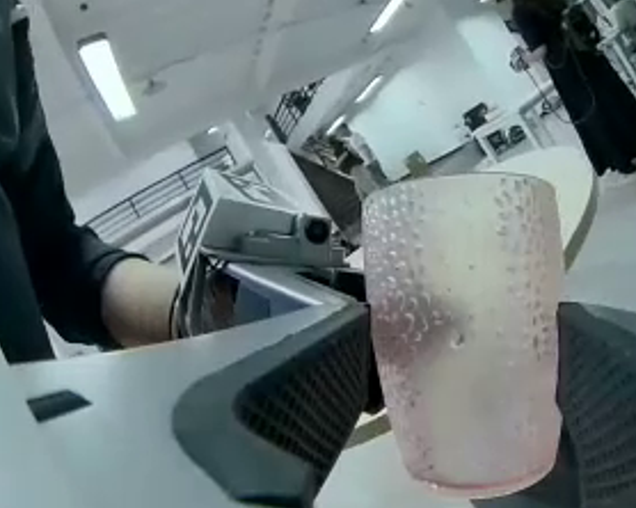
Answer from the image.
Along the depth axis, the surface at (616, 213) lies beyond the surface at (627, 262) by 0.30 metres.
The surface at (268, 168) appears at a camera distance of 4.84 metres.
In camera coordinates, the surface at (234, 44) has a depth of 3.43 metres.
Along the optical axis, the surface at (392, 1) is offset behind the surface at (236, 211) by 3.00 metres.
